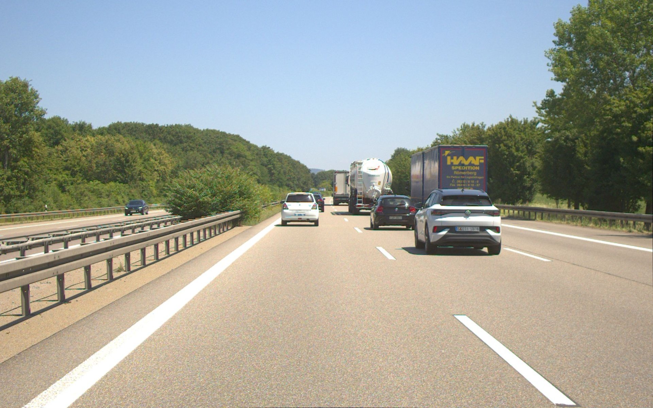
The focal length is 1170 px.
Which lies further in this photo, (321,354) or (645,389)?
(321,354)

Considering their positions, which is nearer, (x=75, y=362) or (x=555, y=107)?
(x=75, y=362)

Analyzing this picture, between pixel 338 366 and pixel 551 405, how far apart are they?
94.8 inches

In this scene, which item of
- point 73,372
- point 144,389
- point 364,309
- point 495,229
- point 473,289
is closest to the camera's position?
point 144,389

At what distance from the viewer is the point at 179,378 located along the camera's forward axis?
952cm

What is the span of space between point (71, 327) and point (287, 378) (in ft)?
14.0

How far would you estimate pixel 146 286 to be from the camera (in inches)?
737

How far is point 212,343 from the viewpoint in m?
11.6

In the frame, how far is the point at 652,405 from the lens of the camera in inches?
332

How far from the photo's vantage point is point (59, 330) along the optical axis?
12.7 meters

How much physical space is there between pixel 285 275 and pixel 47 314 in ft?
22.0

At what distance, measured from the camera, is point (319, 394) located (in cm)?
882

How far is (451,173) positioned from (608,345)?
47449 mm

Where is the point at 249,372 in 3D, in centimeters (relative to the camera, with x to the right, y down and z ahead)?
(-63, 144, 977)

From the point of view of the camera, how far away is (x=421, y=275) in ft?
68.4

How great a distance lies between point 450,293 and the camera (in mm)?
17553

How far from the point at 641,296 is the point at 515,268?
6.15 metres

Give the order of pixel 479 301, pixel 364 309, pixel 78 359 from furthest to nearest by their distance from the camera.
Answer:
pixel 479 301 → pixel 364 309 → pixel 78 359

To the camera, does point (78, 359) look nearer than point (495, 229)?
Yes

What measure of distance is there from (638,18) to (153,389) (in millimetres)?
61099

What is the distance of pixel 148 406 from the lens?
830 centimetres

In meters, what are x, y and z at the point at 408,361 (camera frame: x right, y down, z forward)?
(0.76, 1.45, 10.54)

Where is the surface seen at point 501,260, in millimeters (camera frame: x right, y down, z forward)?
(3943, 1354, 26007)
